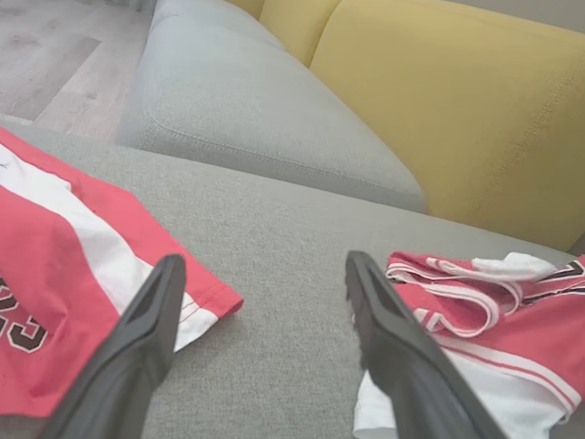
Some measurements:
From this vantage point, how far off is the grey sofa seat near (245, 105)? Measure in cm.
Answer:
70.6
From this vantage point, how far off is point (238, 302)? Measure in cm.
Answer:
25.0
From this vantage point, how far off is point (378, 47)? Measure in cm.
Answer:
112.4
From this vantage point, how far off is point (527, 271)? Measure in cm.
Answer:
33.1
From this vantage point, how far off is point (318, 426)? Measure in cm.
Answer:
22.4
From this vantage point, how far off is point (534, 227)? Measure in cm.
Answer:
79.3
